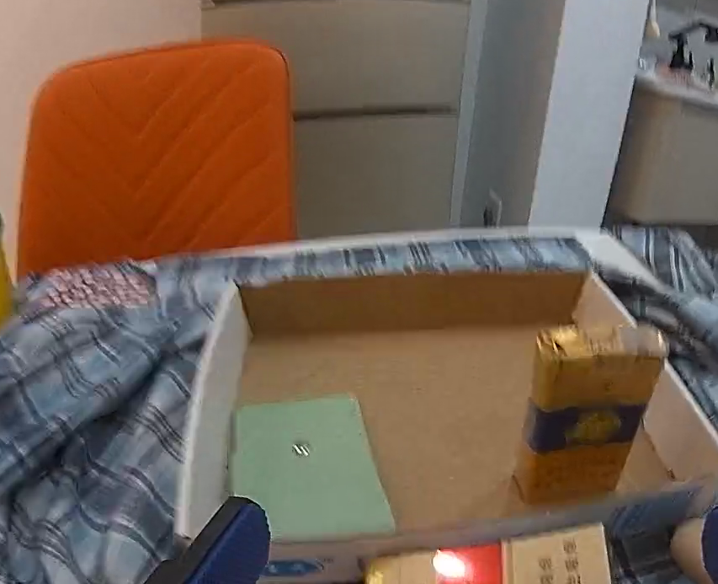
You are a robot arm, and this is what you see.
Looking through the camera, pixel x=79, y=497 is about 22.2 cm away.
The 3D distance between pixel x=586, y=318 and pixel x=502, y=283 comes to 6.5 cm.
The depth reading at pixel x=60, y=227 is 53.3 cm.
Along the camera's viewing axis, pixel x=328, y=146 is 101.5 cm out.
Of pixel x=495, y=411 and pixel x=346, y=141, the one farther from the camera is pixel x=346, y=141.
